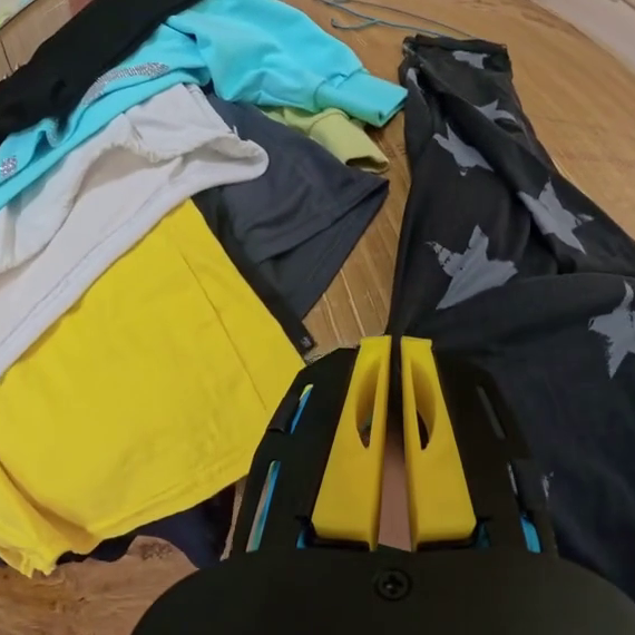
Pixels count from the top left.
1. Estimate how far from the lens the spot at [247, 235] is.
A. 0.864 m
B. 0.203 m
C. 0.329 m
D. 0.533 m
B
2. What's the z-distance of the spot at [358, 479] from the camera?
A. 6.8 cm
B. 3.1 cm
A
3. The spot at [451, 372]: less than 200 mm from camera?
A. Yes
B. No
A
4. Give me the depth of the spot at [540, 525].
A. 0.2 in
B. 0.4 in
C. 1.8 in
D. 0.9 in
C
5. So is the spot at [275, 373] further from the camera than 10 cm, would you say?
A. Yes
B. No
A
